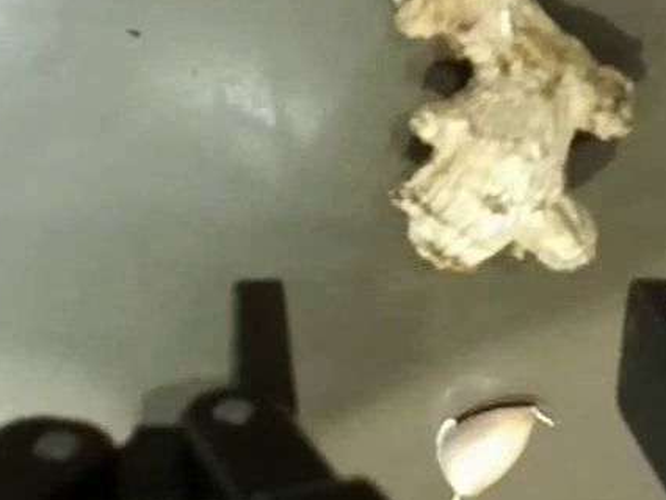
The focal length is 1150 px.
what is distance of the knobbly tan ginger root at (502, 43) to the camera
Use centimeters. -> 21.0 centimeters
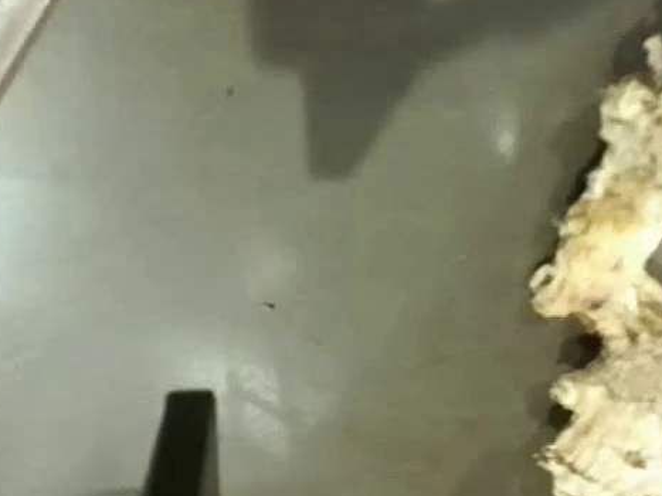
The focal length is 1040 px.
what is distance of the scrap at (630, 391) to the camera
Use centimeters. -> 22.2 centimeters
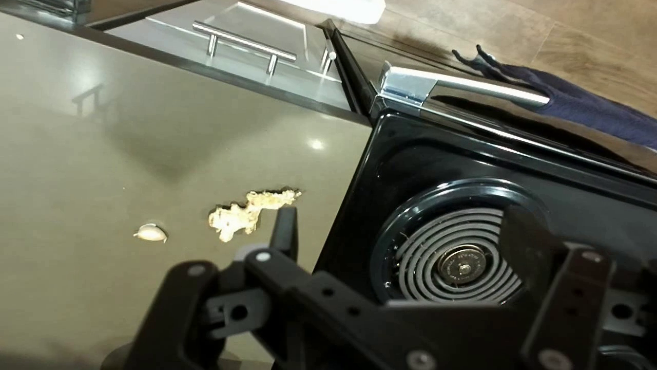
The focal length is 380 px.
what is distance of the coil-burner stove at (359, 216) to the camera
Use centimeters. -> 45.9 centimeters
